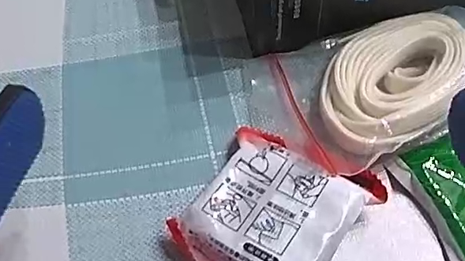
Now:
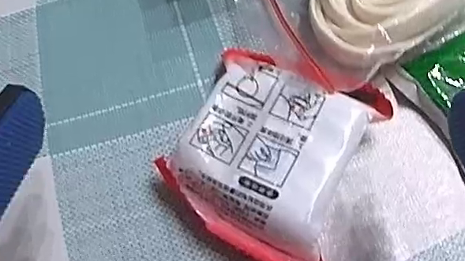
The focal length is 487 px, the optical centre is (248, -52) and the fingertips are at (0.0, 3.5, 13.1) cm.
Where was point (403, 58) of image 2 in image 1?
[401, 149]
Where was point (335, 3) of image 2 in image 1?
[344, 95]
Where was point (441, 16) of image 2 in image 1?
[440, 113]
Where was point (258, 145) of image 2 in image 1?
[263, 217]
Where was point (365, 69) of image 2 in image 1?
[366, 157]
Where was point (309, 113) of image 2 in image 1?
[312, 193]
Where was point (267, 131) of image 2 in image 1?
[273, 205]
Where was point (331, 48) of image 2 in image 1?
[337, 135]
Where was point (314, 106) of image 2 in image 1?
[317, 186]
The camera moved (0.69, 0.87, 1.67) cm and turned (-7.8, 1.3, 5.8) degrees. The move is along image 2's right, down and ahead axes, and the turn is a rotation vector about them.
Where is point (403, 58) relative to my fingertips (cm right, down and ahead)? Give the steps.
Match in image 1: (401, 149)
Lens distortion: too large to triangulate
Depth by eye ~ 16.9 cm
Right of the camera ~ 5.7 cm
Down from the camera ~ 4.1 cm
From the fingertips = (right, down, depth) - fingertips = (5.7, 4.1, 16.9) - (0.0, 3.5, 13.1) = (5.7, 0.6, 3.8) cm
Between the fingers? no
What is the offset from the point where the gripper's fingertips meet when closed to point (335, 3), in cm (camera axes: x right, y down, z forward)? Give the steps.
Match in image 1: (344, 95)
Lens distortion: too large to triangulate
Depth by eye ~ 17.3 cm
Right of the camera = (x - centre x) * depth / focal length = (335 - 248) * 17.3 / 487 = 3.1 cm
Down from the camera = (y - centre y) * depth / focal length = (3 - (-52)) * 17.3 / 487 = 2.0 cm
From the fingertips = (right, down, depth) - fingertips = (3.1, 2.0, 17.3) - (0.0, 3.5, 13.1) = (3.1, -1.5, 4.2) cm
Between the fingers? no
